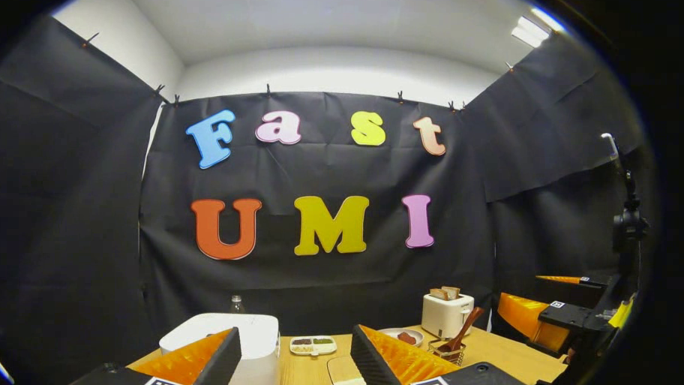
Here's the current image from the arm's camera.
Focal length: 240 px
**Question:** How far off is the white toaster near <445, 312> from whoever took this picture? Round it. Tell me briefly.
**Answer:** Somewhere near 62 centimeters.

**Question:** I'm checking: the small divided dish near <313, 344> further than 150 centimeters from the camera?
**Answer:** No

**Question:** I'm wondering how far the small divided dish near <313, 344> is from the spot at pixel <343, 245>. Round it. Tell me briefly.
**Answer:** Approximately 48 centimeters.

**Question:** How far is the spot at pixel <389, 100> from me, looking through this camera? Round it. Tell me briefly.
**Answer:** Maybe 127 centimeters.

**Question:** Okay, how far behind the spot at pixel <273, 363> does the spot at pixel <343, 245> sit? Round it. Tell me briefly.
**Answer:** 69 centimeters more distance.

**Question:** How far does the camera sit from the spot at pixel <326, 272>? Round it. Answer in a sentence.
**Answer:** That's 93 centimeters.

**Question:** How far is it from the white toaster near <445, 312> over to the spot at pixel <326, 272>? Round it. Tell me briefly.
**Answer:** 51 centimeters

